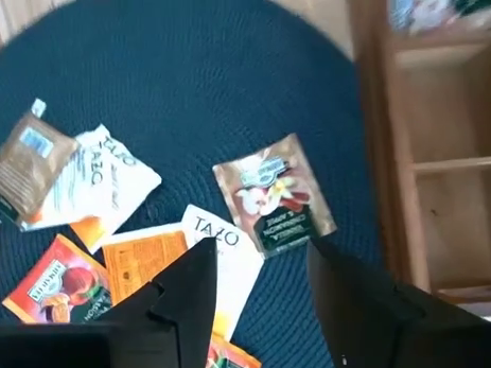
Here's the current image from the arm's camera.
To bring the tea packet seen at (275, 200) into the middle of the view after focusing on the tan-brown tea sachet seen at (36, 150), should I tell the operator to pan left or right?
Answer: right
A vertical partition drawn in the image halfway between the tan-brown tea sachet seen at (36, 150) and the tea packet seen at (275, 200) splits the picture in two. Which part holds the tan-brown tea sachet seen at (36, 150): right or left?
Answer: left
